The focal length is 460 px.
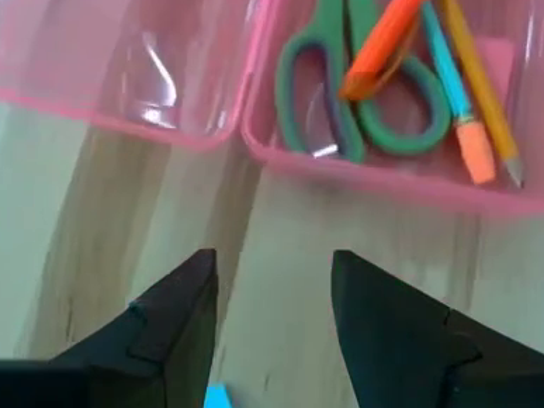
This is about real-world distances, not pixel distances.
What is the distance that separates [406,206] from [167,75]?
12.6cm

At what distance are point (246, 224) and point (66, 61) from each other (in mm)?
123

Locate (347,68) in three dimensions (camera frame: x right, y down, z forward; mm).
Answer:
(34, -62, 210)

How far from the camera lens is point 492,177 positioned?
193 mm

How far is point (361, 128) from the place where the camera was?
203 mm

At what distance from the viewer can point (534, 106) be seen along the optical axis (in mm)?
205

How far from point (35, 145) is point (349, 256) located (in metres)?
0.175

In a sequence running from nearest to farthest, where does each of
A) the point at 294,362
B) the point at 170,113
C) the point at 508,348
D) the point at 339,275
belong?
the point at 508,348 → the point at 339,275 → the point at 294,362 → the point at 170,113

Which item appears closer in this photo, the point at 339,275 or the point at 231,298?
the point at 339,275

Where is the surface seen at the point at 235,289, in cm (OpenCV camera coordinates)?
(-1.6, 3.6, 19.6)

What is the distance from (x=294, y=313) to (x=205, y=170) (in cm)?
7.4

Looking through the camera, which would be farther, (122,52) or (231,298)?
(122,52)

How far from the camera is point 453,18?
20.3 cm

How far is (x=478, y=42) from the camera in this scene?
8.22 inches

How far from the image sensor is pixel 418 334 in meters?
0.068

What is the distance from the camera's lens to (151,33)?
0.725 feet

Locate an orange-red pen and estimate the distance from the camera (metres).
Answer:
(392, 21), 0.194 metres

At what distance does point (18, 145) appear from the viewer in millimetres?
212
